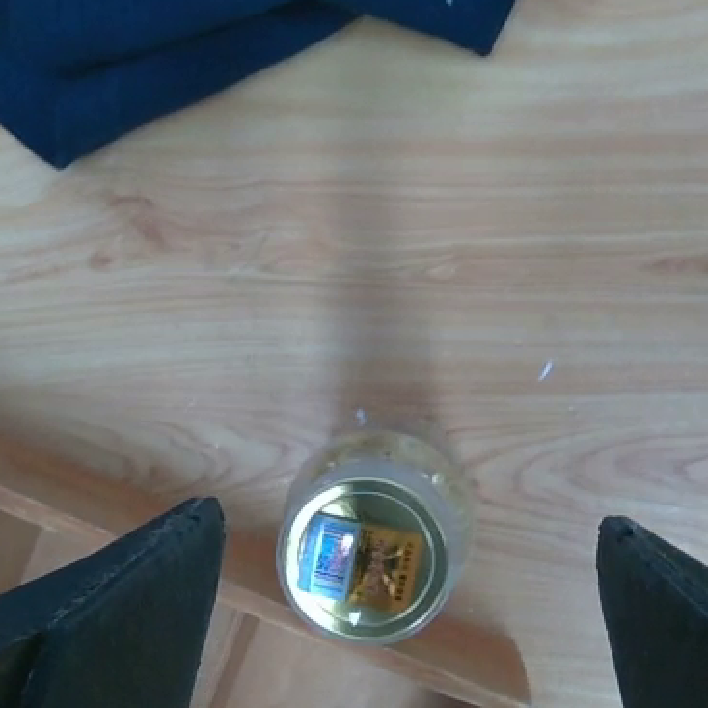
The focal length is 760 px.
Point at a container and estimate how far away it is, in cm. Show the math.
Location: (375, 537)
Edge pixels: (286, 515), (465, 555)
Apparent size = √((465 − 286)² + (555 − 515)²) = 183 px
Physical size ≈ 4.1 cm
Distance from the camera = focal length × physical size ÷ apparent size = 760 × 4.1 ÷ 183 = 17.0 cm
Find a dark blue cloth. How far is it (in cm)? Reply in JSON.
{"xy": [76, 51], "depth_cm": 22.0}
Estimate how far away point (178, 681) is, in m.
0.124
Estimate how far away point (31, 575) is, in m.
0.258
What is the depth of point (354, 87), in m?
0.248
